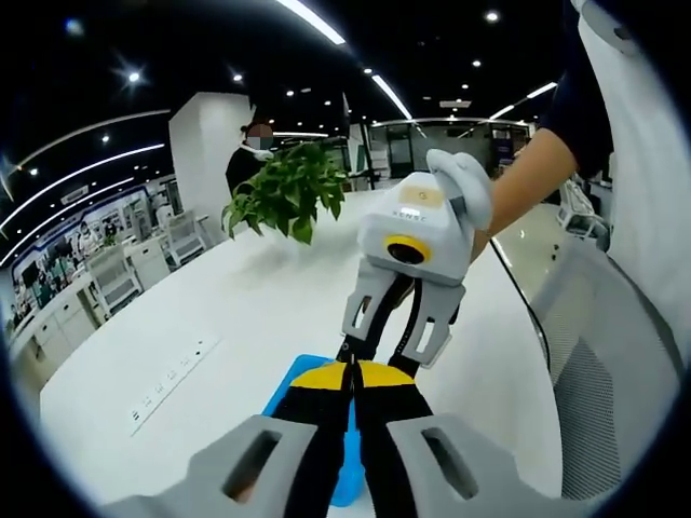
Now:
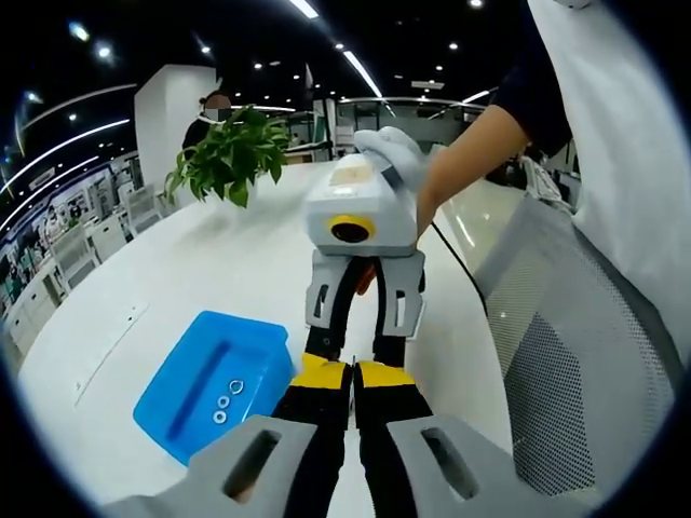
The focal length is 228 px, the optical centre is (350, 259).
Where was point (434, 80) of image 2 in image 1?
[461, 99]
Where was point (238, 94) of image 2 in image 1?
[271, 121]
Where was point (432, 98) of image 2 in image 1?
[460, 117]
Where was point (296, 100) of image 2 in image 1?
[329, 126]
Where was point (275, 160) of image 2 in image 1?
[336, 197]
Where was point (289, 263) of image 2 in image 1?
hidden
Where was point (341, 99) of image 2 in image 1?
[373, 123]
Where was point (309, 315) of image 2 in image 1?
moved
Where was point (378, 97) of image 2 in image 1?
[408, 119]
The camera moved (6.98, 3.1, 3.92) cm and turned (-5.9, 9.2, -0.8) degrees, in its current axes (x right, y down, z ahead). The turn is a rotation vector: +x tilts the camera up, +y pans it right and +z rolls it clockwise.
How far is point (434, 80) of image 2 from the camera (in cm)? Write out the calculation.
Same point in image 1: (461, 99)
Lens distortion: too large to triangulate
Estimated depth ≈ 386.4 cm
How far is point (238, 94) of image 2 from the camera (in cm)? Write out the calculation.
Same point in image 1: (271, 121)
Lens distortion: too large to triangulate
Estimated depth ≈ 346.4 cm
